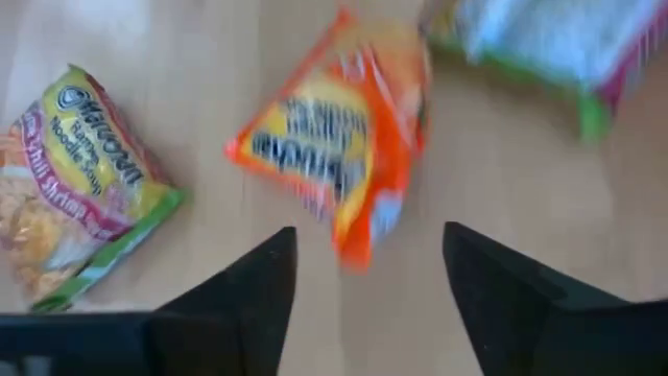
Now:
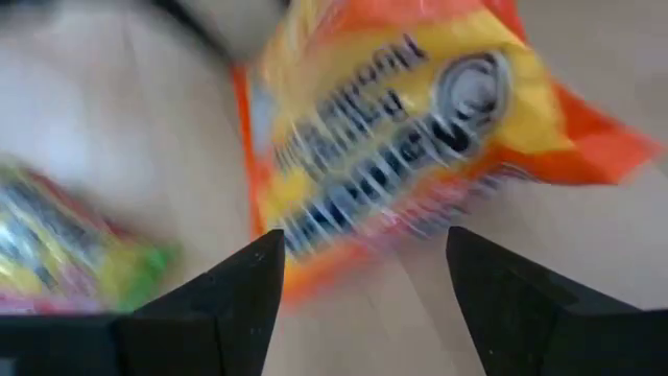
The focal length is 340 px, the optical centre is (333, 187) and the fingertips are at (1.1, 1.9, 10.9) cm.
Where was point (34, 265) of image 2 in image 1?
[87, 168]
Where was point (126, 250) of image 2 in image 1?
[155, 184]
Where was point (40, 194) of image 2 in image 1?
[98, 105]
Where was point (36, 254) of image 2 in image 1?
[90, 160]
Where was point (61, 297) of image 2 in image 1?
[104, 206]
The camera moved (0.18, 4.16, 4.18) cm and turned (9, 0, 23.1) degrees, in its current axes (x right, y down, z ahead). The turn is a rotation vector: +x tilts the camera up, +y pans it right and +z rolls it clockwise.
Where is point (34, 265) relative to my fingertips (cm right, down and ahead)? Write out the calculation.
Same point in image 1: (87, 168)
Lens distortion: small
Without the rotation = (87, 168) rotated by (-9, 0, -23.1) degrees = (104, 321)
Shift in x = 104 - 34 = 70 px
Pixels from centre = 104 - 333 = -229 px
Depth = (focal length * move right - pixels from centre * move ahead) / shift = (340 * 0.18 - (-229) * 4.18) / 70 = (61.2 - (-957.22)) / 70 = 1018.42 / 70 = 14.5 cm
Right of the camera ≈ -12.9 cm
Down from the camera ≈ 3.4 cm
From the fingertips = (right, down, depth) - fingertips = (-12.9, 3.4, 14.5) - (1.1, 1.9, 10.9) = (-14.0, 1.5, 3.6) cm
Would closing now pinch that exact spot? no
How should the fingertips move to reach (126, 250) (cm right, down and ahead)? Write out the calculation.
Same point in image 1: (155, 184)
Lens distortion: small
Without the rotation = (155, 184) rotated by (-9, 0, -23.1) degrees = (174, 309)
Shift in y = 309 - 250 = 59 px
Pixels from centre = 309 - 187 = 122 px
Depth = (focal length * move down - pixels from centre * move ahead) / shift = (340 * 4.16 - 122 * 4.18) / 59 = (1414.4 - 509.96) / 59 = 904.44 / 59 = 15.3 cm
Right of the camera = (x - centre x) * depth / focal length = (126 - 333) * 15.3 / 340 = -9.3 cm
Down from the camera = (y - centre y) * depth / focal length = (250 - 187) * 15.3 / 340 = 2.8 cm
From the fingertips = (right, down, depth) - fingertips = (-9.3, 2.8, 15.3) - (1.1, 1.9, 10.9) = (-10.4, 0.9, 4.4) cm
Would closing now pinch that exact spot? no
